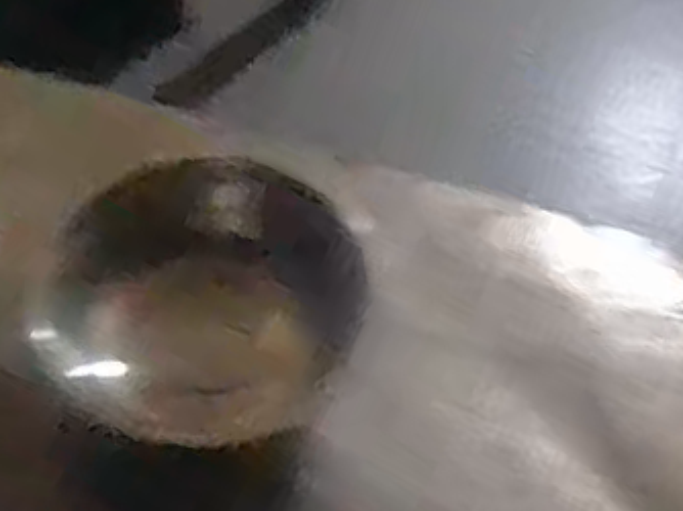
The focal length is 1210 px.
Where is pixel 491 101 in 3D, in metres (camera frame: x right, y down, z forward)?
(0.249, -0.257, 2.034)

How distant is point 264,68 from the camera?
1.90 metres

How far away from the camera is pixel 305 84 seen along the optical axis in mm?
1909

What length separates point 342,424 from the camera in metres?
0.75

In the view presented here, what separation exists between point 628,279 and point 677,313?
40 mm

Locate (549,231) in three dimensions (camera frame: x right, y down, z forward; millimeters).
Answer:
(149, -17, 885)

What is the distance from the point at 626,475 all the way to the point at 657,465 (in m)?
0.02

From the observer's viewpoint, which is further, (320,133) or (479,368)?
(320,133)

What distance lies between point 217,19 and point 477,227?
43.50 inches

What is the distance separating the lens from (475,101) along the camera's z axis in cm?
202.1

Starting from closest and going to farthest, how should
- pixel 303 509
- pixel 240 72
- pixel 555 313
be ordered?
1. pixel 303 509
2. pixel 555 313
3. pixel 240 72

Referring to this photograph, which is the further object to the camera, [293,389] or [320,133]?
[320,133]

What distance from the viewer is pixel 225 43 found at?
73.71 inches

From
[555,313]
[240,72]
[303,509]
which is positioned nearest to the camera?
[303,509]

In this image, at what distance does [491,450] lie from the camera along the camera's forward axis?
735mm

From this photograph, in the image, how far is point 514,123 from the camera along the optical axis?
203.3 cm

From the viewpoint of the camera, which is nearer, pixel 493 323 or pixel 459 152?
pixel 493 323

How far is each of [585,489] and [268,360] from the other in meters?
0.21

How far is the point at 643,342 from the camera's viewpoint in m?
0.83

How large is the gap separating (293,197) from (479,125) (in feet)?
4.11

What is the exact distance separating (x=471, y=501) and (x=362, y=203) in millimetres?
225

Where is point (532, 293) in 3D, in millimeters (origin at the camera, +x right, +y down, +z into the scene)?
(128, 25, 824)

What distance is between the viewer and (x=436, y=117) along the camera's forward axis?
2.02 meters
